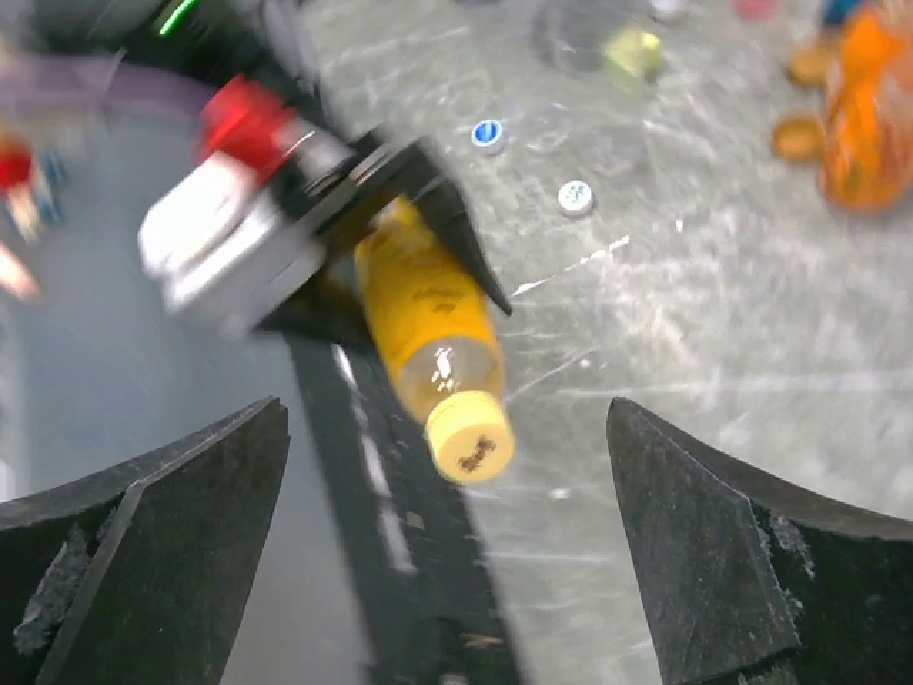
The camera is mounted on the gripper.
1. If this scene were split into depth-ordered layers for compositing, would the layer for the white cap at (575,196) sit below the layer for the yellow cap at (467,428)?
yes
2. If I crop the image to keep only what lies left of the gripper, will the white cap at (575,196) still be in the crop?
no
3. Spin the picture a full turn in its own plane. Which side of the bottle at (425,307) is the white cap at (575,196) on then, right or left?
right
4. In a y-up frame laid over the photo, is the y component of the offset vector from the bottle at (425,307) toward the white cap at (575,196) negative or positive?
positive
